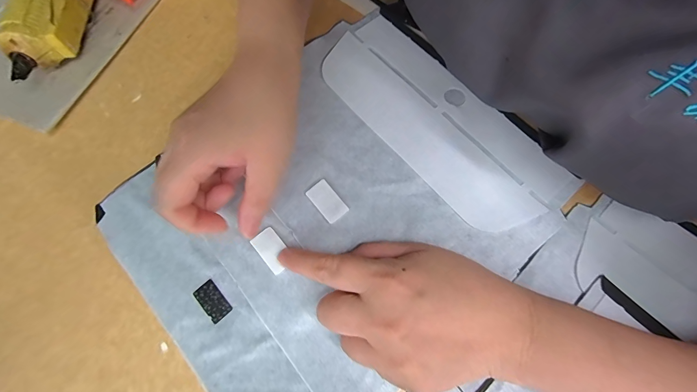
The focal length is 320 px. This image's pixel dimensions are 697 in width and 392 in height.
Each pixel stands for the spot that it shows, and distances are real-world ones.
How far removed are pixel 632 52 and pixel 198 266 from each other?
11.43 inches

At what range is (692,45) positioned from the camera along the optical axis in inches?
5.38

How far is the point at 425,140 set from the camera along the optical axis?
262 mm

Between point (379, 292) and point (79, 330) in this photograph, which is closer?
point (379, 292)

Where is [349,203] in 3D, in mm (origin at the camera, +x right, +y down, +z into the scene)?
(0, 6, 251)

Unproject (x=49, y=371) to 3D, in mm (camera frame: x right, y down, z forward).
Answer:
(-208, 122, 225)

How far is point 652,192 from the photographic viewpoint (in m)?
0.19

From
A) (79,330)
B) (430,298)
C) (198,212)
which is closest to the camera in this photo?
(430,298)

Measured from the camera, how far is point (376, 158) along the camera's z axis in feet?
0.85

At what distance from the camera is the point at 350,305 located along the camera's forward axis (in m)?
0.19

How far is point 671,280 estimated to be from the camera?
22.6 cm

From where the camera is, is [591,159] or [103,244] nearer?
[591,159]

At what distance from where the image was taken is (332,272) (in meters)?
0.20

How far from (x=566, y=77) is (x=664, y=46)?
38 millimetres

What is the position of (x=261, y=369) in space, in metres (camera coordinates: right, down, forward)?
(-0.060, 0.119, 0.221)

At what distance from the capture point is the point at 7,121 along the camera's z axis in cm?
28.3

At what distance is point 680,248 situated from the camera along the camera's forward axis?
231mm

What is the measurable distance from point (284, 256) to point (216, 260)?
5.7cm

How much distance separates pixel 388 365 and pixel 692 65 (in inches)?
7.91

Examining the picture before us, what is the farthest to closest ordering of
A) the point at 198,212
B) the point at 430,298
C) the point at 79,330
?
1. the point at 79,330
2. the point at 198,212
3. the point at 430,298

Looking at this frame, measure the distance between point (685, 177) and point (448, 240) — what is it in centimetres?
13.1

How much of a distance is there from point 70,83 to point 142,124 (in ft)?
0.26
